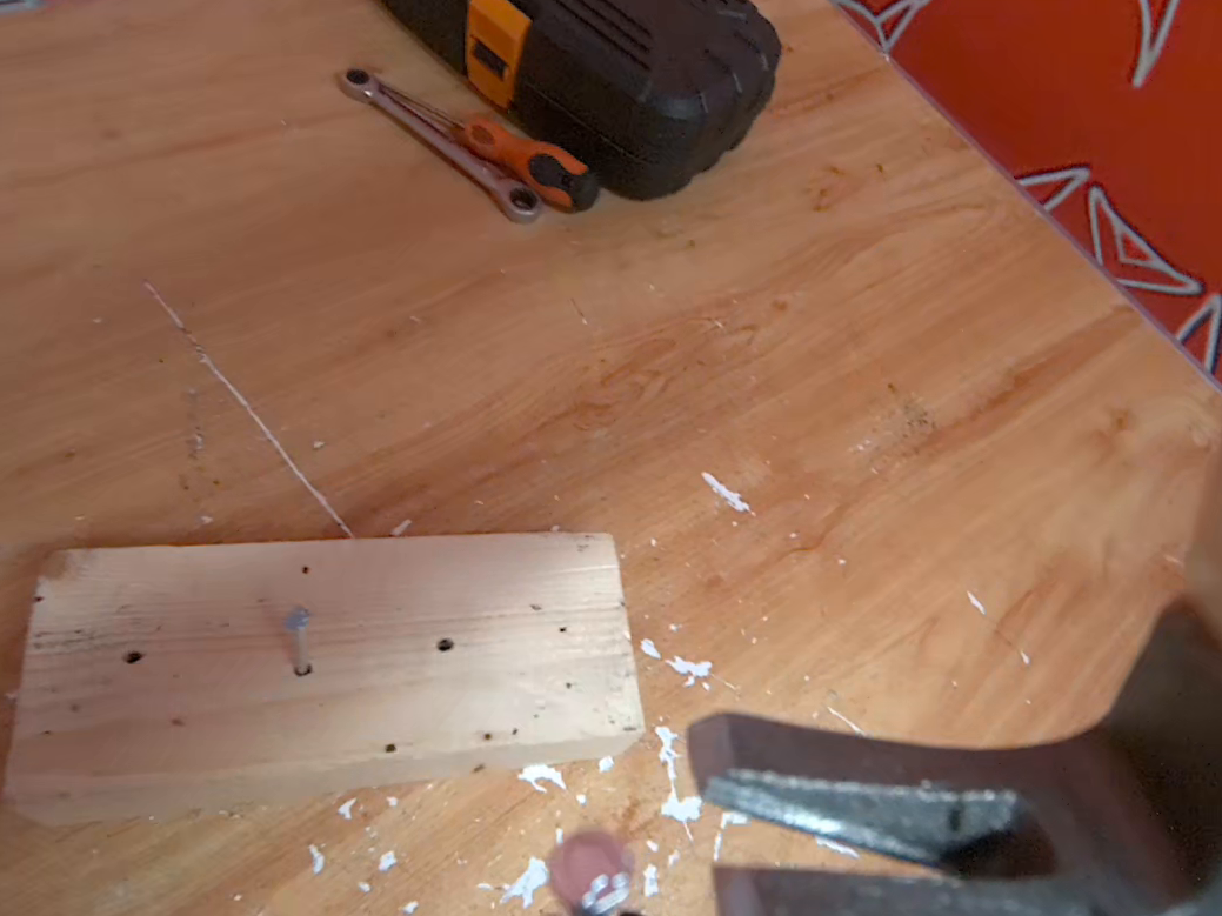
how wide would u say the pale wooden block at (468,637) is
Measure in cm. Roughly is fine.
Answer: 8 centimeters
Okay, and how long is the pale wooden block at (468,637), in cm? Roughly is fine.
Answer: 20 centimeters
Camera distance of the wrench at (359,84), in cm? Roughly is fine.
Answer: 47 centimeters
